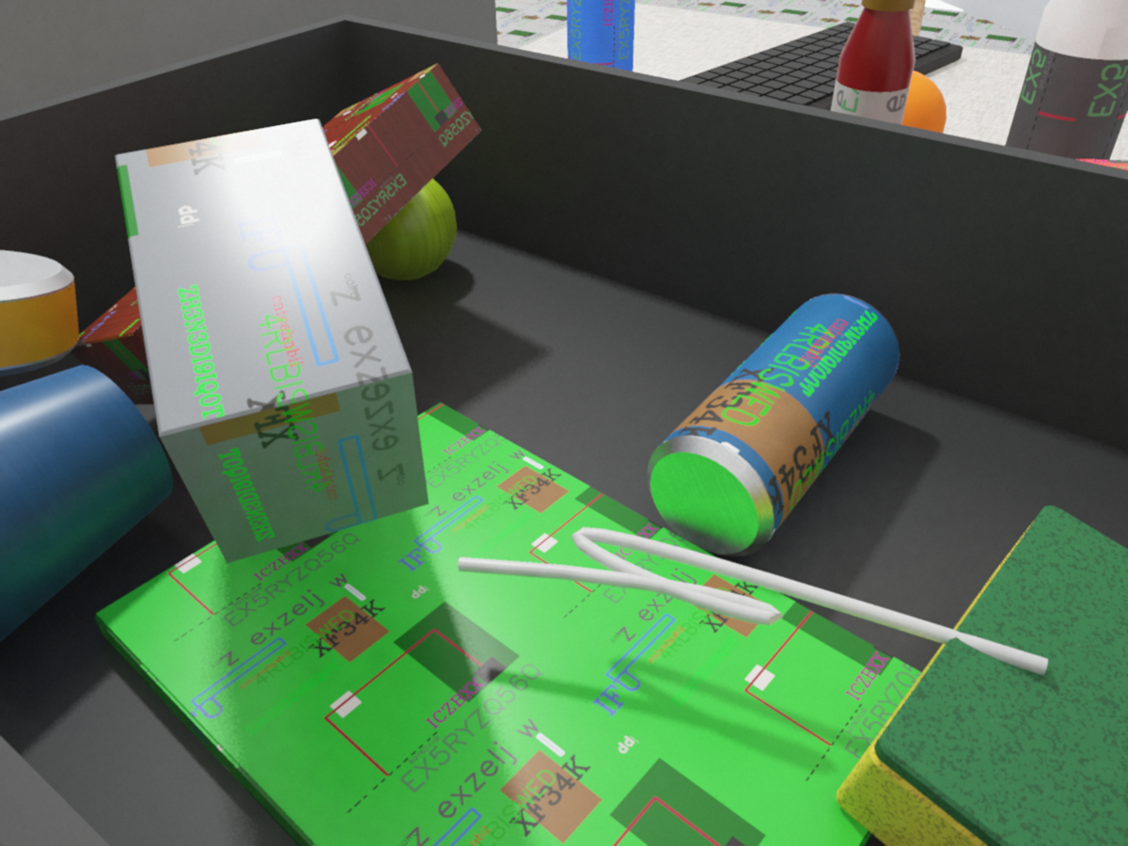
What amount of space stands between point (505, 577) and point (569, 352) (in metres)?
0.170

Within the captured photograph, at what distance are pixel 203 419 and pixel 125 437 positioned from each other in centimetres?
11.4

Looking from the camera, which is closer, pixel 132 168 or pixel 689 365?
pixel 132 168

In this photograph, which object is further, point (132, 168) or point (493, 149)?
point (493, 149)

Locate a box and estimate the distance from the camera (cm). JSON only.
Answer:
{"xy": [269, 339], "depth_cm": 24.7}

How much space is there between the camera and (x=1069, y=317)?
0.387 m

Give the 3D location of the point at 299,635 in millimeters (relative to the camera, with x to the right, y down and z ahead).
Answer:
(-90, 73, 310)

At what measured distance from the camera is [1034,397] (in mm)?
414

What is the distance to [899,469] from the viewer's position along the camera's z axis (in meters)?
0.394

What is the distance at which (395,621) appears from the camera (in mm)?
315

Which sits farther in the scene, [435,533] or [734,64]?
[734,64]

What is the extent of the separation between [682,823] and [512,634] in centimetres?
8.5

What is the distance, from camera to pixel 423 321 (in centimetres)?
49.7

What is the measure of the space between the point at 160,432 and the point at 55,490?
10.3 centimetres

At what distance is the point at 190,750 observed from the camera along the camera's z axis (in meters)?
0.290

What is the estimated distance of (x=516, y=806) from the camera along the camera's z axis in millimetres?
260

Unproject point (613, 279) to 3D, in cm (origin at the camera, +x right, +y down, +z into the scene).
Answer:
(2.9, -8.4, 53.1)

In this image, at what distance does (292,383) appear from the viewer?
238mm
